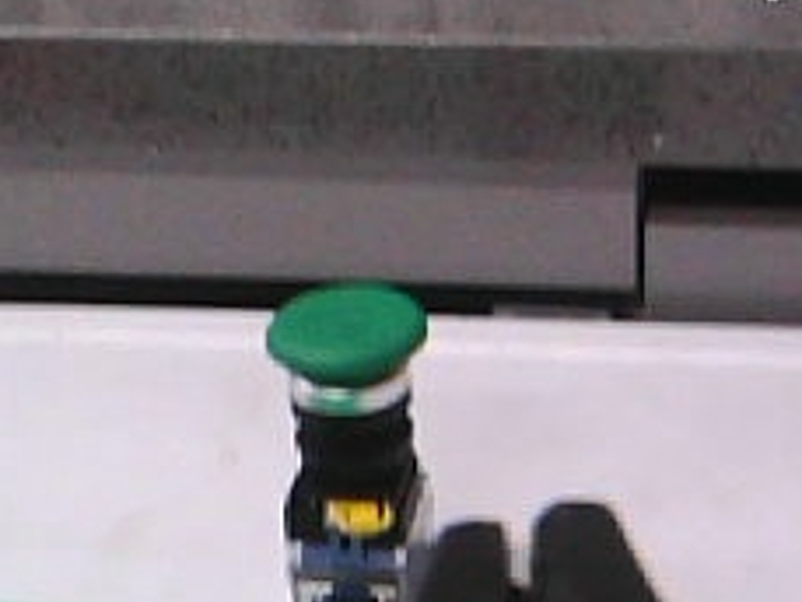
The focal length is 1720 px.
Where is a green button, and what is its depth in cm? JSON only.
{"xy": [348, 334], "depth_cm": 40.0}
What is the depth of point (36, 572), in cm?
44.9
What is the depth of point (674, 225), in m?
0.555
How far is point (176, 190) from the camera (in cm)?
57.1
